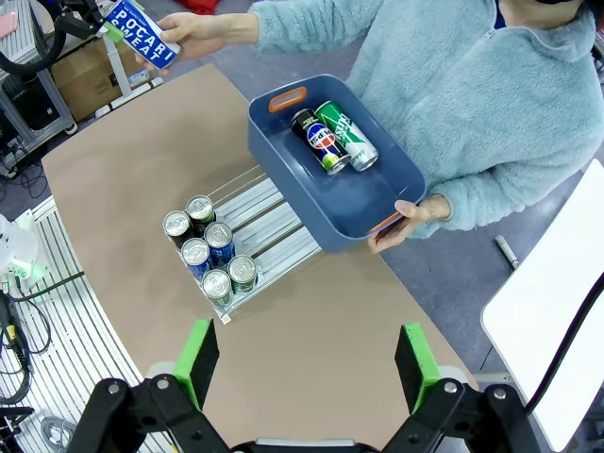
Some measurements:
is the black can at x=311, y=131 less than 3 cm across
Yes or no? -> no
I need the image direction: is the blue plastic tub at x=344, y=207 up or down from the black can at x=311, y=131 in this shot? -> down
